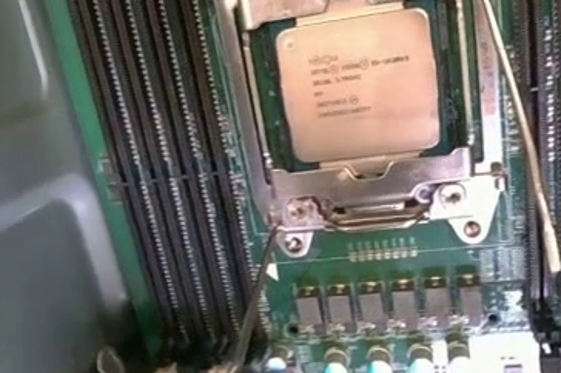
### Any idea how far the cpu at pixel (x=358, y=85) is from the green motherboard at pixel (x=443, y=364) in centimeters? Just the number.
9.8

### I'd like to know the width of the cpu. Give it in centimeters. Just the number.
4.4

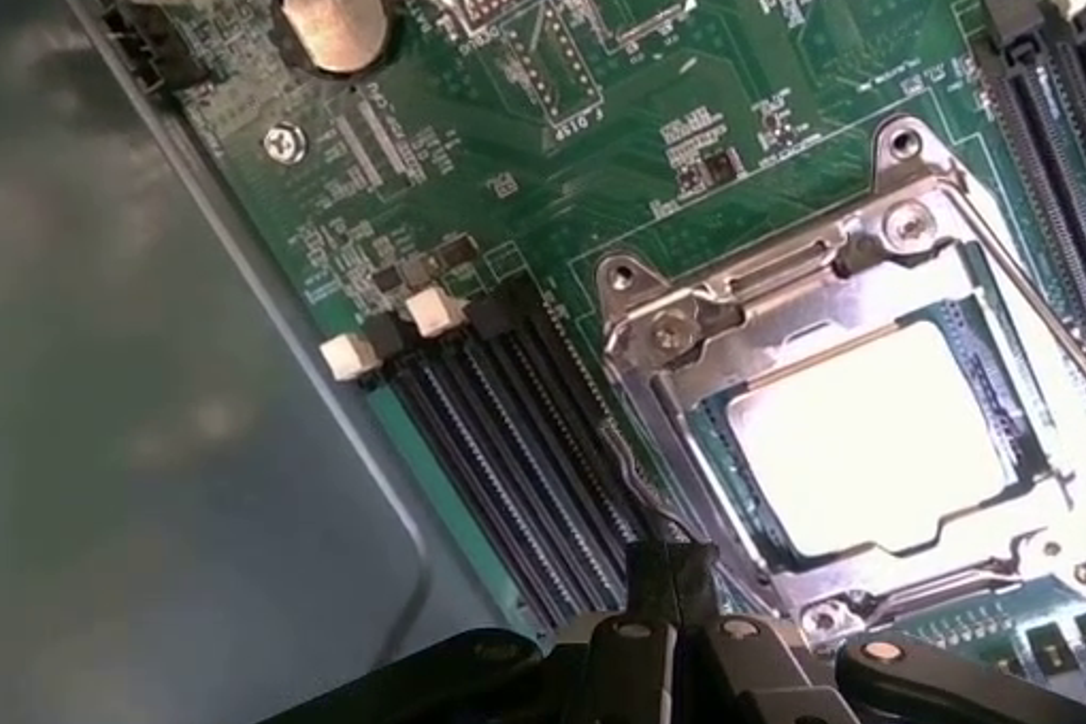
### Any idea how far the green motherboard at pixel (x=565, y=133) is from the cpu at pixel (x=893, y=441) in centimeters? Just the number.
8.4

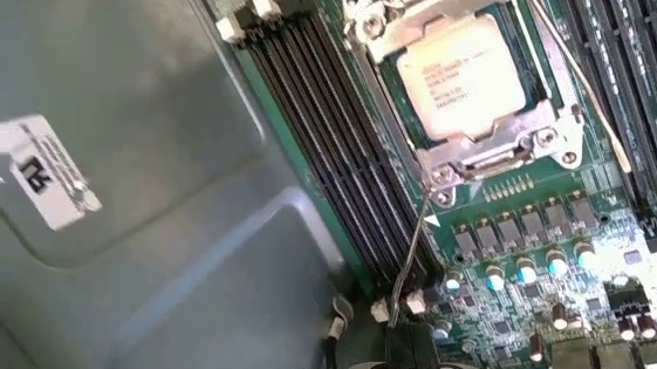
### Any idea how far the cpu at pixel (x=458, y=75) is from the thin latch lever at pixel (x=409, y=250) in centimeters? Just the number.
8.8

